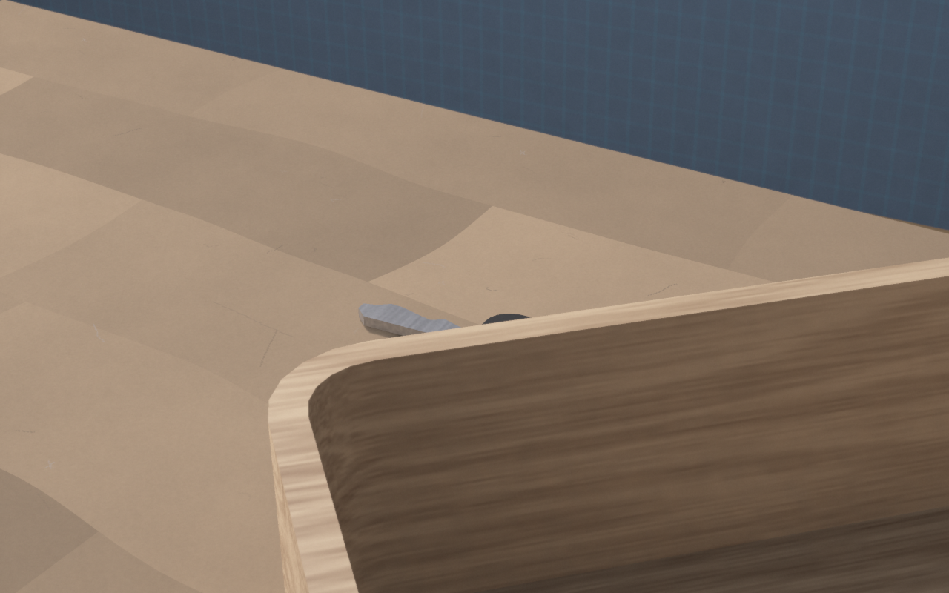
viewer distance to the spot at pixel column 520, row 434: 0.237 meters
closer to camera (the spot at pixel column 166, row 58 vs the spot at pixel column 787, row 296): the spot at pixel column 787, row 296
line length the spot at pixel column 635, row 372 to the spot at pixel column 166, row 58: 0.289 meters
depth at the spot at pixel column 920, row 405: 0.255 meters
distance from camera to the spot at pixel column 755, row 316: 0.237 meters
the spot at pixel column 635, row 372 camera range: 0.236 meters
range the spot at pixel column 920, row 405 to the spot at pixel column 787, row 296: 0.037 meters
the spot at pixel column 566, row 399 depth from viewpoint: 0.236 meters
